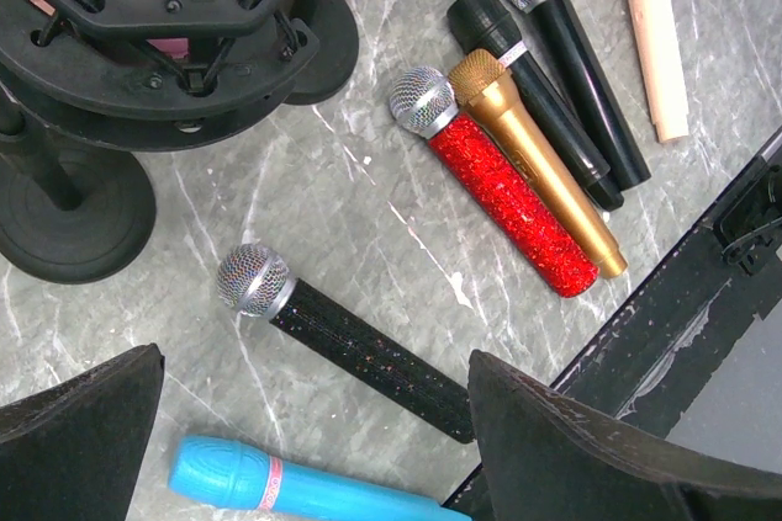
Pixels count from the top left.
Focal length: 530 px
Is the fingertip distance to the black glitter at pixel (344, 339) shorter than 10 centimeters?
A. No
B. Yes
Answer: A
